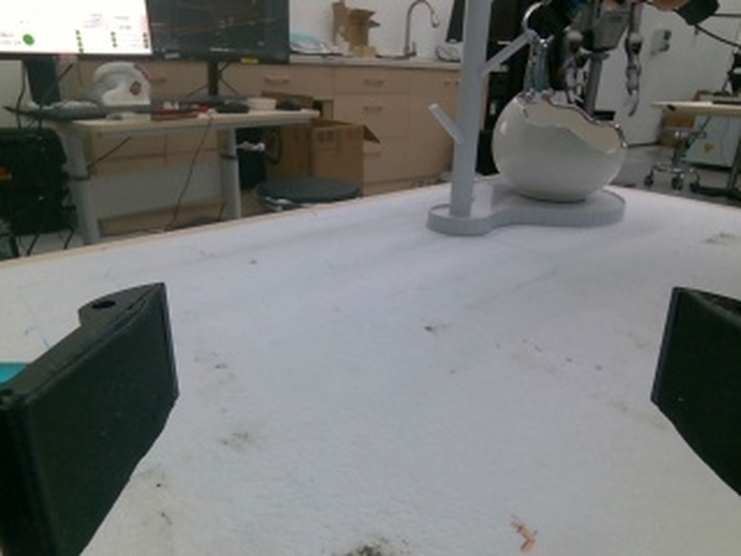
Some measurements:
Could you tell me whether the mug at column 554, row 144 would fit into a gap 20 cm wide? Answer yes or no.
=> Yes
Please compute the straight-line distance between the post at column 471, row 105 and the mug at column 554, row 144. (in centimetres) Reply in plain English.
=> About 10.8 cm apart.
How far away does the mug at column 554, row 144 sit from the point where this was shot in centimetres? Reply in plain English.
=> The camera is 48.3 cm from the mug at column 554, row 144.
